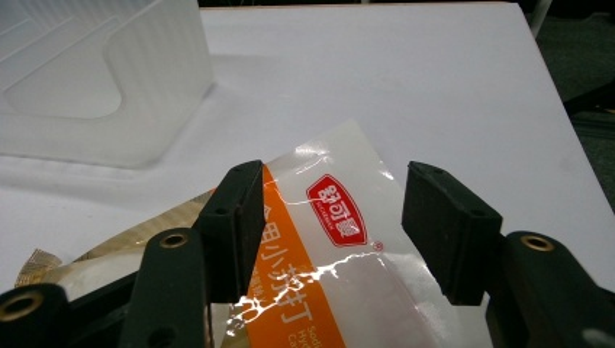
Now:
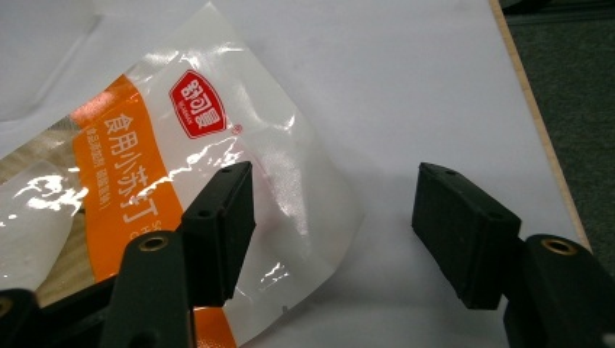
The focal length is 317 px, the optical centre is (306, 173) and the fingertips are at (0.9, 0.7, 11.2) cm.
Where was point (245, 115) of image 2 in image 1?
[384, 233]
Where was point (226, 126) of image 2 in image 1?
[368, 241]
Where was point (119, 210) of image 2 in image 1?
[276, 309]
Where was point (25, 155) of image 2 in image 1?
[165, 220]
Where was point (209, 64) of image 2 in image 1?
[347, 173]
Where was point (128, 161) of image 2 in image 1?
[275, 255]
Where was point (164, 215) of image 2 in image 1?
[318, 321]
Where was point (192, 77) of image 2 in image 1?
[329, 182]
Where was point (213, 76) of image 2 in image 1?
[351, 186]
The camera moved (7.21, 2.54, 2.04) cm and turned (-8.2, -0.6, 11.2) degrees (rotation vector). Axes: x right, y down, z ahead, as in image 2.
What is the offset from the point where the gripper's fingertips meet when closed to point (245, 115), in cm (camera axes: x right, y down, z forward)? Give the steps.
In image 1: (384, 233)
Lens distortion: small
Corrected for the turn = (384, 233) rotated by (8.2, 0.6, -11.2) degrees = (392, 171)
Parallax in x = 392 - 245 = 147 px
Pixels from centre = 392 - 306 = 86 px
Depth = (focal length * move right - pixels from centre * move ahead) / parallax = (317 * 7.21 - 86 * 2.04) / 147 = (2285.57 - 175.44) / 147 = 2110.13 / 147 = 14.4 cm
Right of the camera = (x - centre x) * depth / focal length = (245 - 306) * 14.4 / 317 = -2.8 cm
Down from the camera = (y - centre y) * depth / focal length = (115 - 173) * 14.4 / 317 = -2.6 cm
Offset = (right, down, depth) - fingertips = (-2.8, -2.6, 14.4) - (0.9, 0.7, 11.2) = (-3.7, -3.3, 3.2) cm
Would the fingertips close on that exact spot? no
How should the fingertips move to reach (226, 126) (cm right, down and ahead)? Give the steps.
In image 1: (368, 241)
Lens distortion: small
Corrected for the turn = (368, 241) rotated by (8.2, 0.6, -11.2) degrees = (378, 182)
Parallax in x = 378 - 226 = 152 px
Pixels from centre = 378 - 306 = 72 px
Depth = (focal length * move right - pixels from centre * move ahead) / parallax = (317 * 7.21 - 72 * 2.04) / 152 = (2285.57 - 146.88) / 152 = 2138.69 / 152 = 14.1 cm
Right of the camera = (x - centre x) * depth / focal length = (226 - 306) * 14.1 / 317 = -3.6 cm
Down from the camera = (y - centre y) * depth / focal length = (126 - 173) * 14.1 / 317 = -2.1 cm
Offset = (right, down, depth) - fingertips = (-3.6, -2.1, 14.1) - (0.9, 0.7, 11.2) = (-4.5, -2.8, 2.9) cm
Would the fingertips close on that exact spot? no
